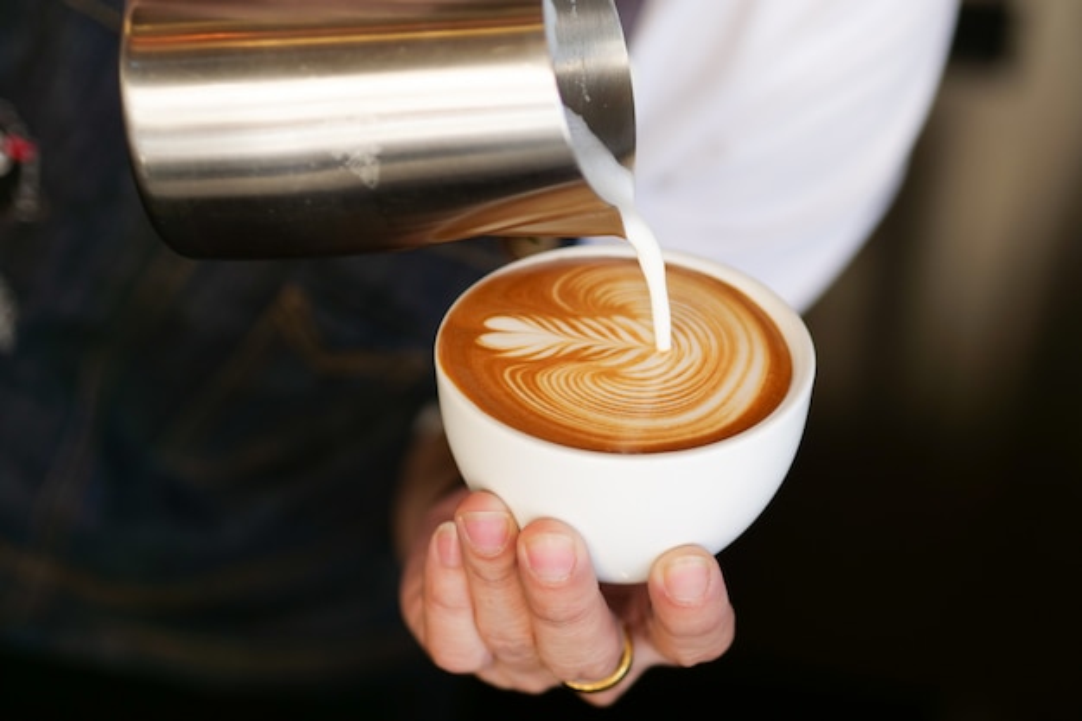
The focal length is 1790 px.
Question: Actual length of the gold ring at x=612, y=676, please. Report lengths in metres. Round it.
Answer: 0.02m

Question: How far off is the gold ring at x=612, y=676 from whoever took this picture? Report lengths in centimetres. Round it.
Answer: 54cm

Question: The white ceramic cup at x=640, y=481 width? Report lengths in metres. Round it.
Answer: 0.09m

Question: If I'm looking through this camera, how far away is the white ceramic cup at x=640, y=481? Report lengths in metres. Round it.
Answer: 0.46m

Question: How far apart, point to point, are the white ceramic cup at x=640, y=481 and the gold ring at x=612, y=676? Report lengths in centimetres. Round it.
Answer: 11cm

